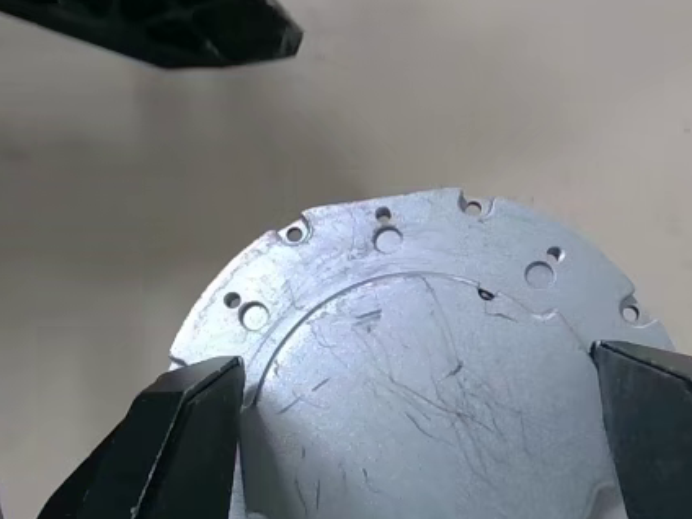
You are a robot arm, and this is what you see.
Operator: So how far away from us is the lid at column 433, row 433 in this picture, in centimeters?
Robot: 9.6 centimeters
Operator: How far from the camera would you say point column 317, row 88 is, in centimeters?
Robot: 18.3 centimeters
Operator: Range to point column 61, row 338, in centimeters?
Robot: 15.1 centimeters
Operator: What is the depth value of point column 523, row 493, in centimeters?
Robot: 9.2 centimeters
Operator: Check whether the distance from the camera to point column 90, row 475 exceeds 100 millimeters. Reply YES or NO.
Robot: NO
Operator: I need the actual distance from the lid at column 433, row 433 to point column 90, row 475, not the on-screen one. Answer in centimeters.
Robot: 5.0 centimeters
